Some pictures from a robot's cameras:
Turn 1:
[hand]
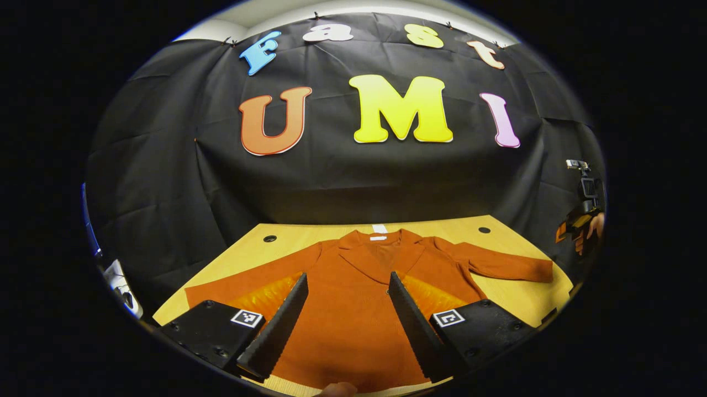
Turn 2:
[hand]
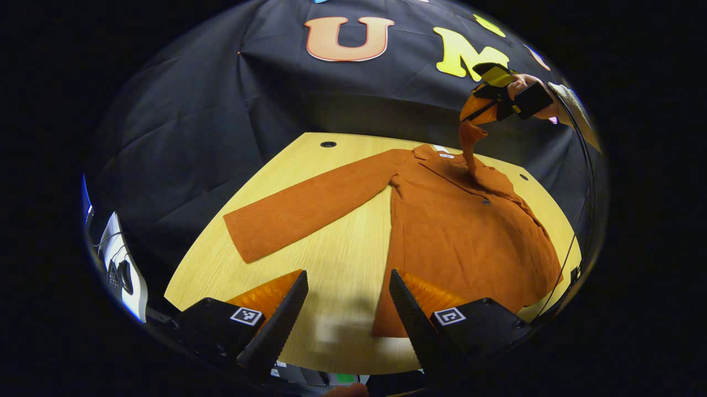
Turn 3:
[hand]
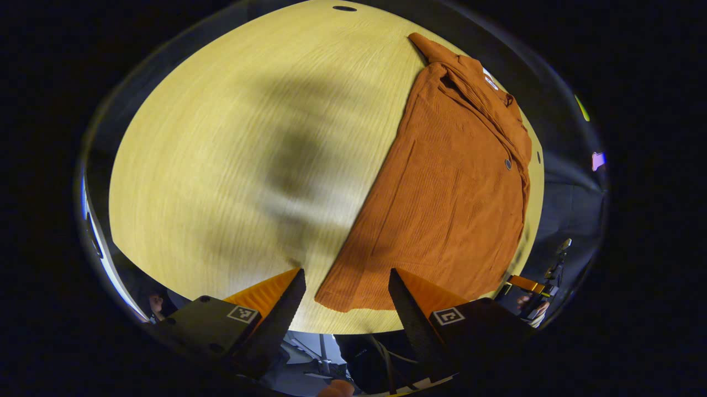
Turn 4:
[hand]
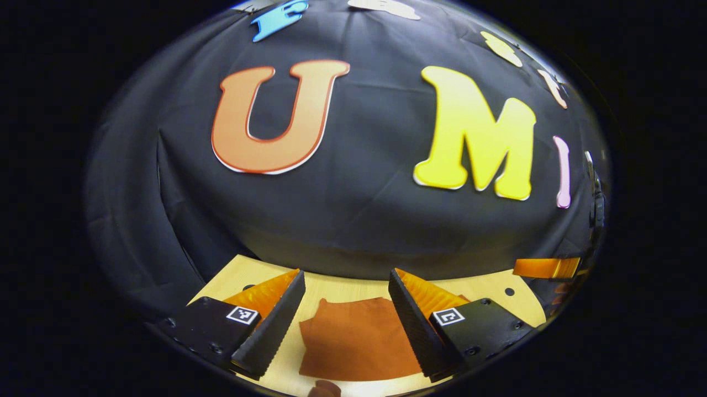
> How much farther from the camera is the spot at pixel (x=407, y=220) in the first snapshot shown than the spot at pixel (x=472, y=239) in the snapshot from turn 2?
40.2 cm
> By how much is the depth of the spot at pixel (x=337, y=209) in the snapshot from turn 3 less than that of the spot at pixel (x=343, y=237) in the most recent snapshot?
16.6 cm
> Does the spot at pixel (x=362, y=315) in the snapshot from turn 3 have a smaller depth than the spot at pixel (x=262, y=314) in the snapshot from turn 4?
No
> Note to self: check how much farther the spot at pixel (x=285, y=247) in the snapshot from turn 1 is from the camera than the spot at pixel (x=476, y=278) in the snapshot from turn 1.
About 23.6 cm
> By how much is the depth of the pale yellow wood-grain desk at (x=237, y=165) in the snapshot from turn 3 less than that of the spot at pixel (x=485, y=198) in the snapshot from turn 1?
43.2 cm
